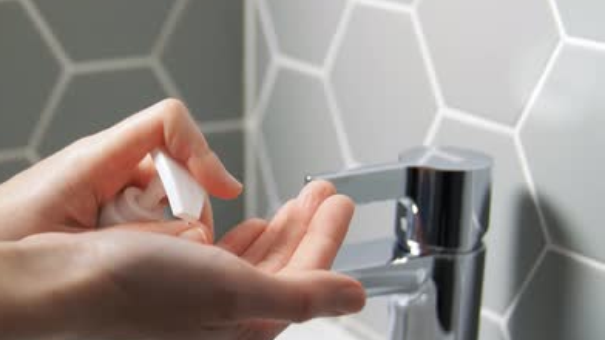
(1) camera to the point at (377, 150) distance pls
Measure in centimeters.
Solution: 101.3 cm.
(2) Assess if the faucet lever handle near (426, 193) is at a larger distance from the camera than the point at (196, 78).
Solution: No.
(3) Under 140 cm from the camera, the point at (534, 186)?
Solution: Yes.
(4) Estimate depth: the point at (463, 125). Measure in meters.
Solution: 0.934 m.
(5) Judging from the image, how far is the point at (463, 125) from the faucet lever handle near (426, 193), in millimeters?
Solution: 89 mm.
